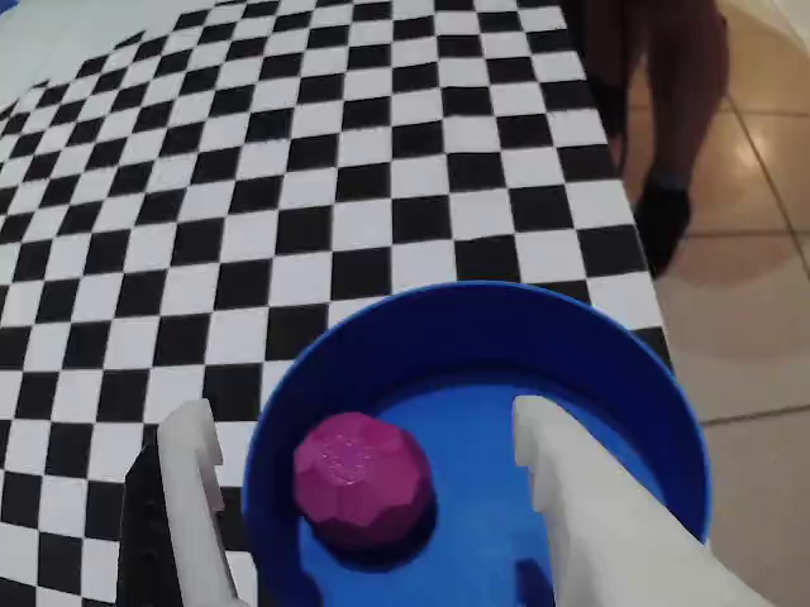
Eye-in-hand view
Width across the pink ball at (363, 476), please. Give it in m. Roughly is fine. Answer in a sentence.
The pink ball at (363, 476) measures 0.03 meters across.
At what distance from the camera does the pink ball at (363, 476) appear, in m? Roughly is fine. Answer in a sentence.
The range from the camera to the pink ball at (363, 476) is 0.15 meters.
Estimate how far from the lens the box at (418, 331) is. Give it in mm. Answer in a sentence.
Along the camera's viewing axis, the box at (418, 331) is 178 millimeters out.
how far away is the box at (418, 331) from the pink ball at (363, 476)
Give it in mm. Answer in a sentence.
Measured in 3D, the distance from the pink ball at (363, 476) to the box at (418, 331) is 42 millimeters.
